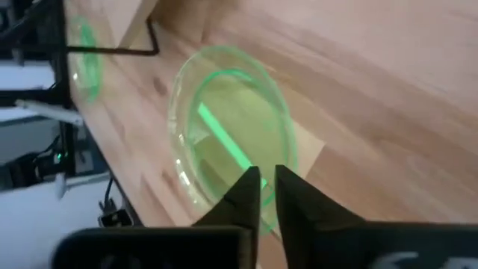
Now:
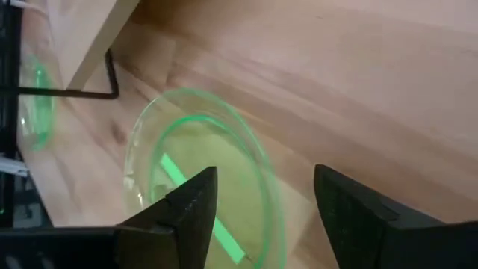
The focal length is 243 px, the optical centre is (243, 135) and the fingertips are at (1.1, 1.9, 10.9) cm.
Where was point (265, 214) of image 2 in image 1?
[283, 152]
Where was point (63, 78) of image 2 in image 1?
[114, 38]
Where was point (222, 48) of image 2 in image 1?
[249, 7]
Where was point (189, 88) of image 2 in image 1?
[221, 45]
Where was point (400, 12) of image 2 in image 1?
out of view
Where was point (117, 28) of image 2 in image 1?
out of view
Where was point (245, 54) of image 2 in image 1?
[270, 14]
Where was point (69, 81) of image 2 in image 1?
[119, 41]
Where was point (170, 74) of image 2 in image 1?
[205, 32]
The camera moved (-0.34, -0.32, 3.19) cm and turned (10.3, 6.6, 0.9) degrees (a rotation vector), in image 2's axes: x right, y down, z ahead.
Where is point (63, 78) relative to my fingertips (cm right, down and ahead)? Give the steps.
Same point in image 1: (114, 38)
Lens distortion: small
Corrected for the turn = (114, 38) rotated by (-10.3, -6.6, -0.9) degrees = (83, 83)
Disparity in x = 83 - 63 = 20 px
Pixels from centre = 83 - 243 = -160 px
Depth = (focal length * move right - pixels from centre * move ahead) / disparity = (243 * (-0.34) - (-160) * 3.19) / 20 = (-82.62 - (-510.4)) / 20 = 427.78 / 20 = 21.4 cm
Right of the camera ~ -16.1 cm
Down from the camera ~ -5.1 cm
Offset = (right, down, depth) - fingertips = (-16.1, -5.1, 21.4) - (1.1, 1.9, 10.9) = (-17.2, -7.0, 10.5) cm
Would closing now pinch that exact spot? no
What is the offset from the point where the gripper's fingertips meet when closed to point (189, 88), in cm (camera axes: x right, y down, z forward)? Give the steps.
Same point in image 1: (221, 45)
Lens distortion: small
Corrected for the turn = (221, 45) rotated by (-10.3, -6.6, -0.9) degrees = (193, 92)
Disparity in x = 193 - 189 = 4 px, too small to triangulate
Depth ~ 17.7 cm
Right of the camera = (x - centre x) * depth / focal length = (189 - 243) * 17.7 / 243 = -3.9 cm
Down from the camera = (y - centre y) * depth / focal length = (88 - 135) * 17.7 / 243 = -3.4 cm
Offset = (right, down, depth) - fingertips = (-3.9, -3.4, 17.7) - (1.1, 1.9, 10.9) = (-5.0, -5.3, 6.8) cm
Would closing now pinch that exact spot? no
